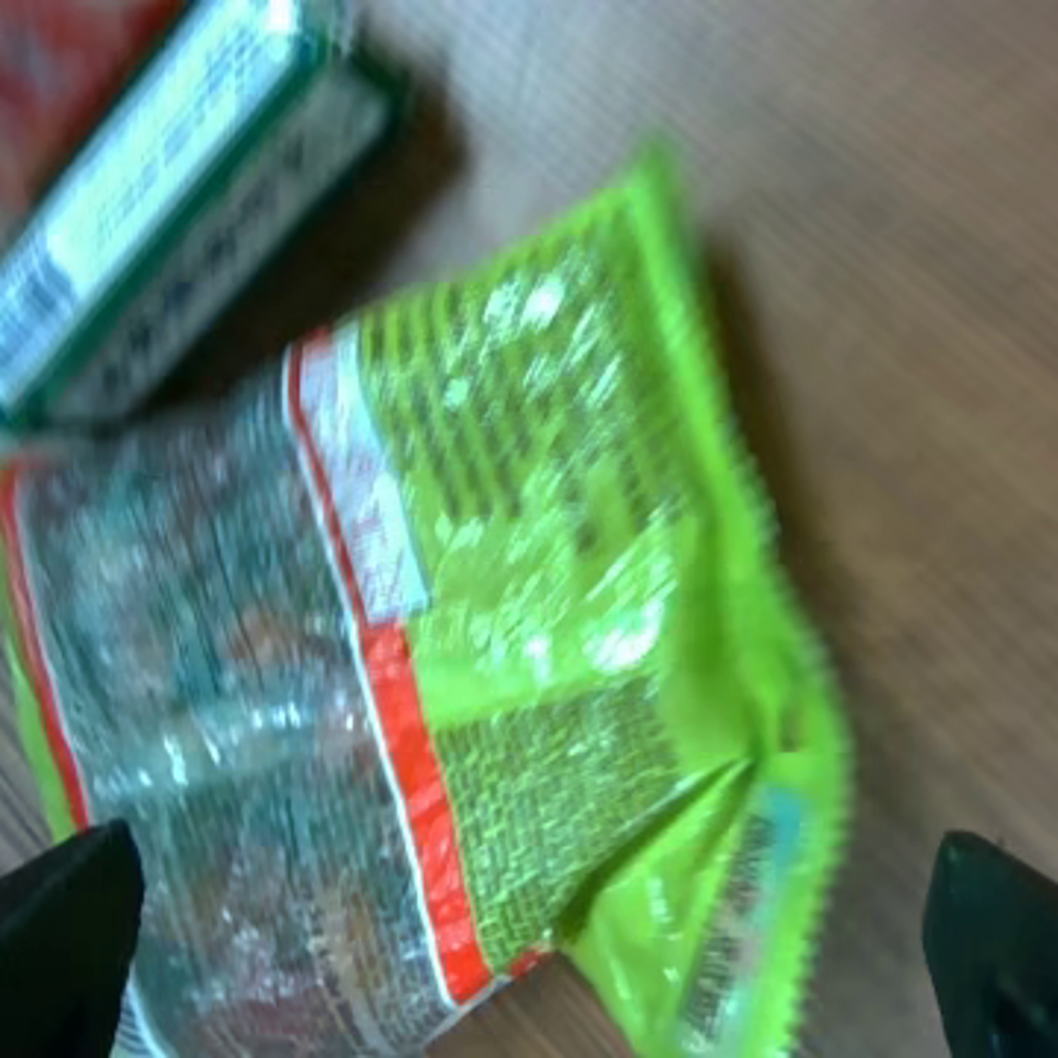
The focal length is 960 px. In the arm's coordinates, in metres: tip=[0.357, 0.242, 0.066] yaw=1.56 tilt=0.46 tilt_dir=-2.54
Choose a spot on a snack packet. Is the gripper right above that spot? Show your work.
Snack packet: at (418, 671)
Going straight down, the gripper lands at: (628, 738)
Offset right in the image ≈ -0.036 m
Offset up in the image ≈ 0.008 m
Image right, in the arm's axes = (cos(yaw), sin(yaw)) = (cos(1.56), sin(1.56)) = (0.011, 1.000)
Image up, in the arm's axes = (-sin(yaw), cos(yaw)) = (-1.000, 0.011)
Move = offset right × image right + offset up × image up = -0.036 × (0.011, 1.000) + 0.008 × (-1.000, 0.011) = (-0.008, -0.036) m
New position = tip + move = (0.357, 0.242) + (-0.008, -0.036) = (0.349, 0.206) m
Length of the move = √((-0.008)² + (-0.036)²) = 0.037 m
Lined up (within 0.02 m)? 0.037 ≥ 0.02, so no
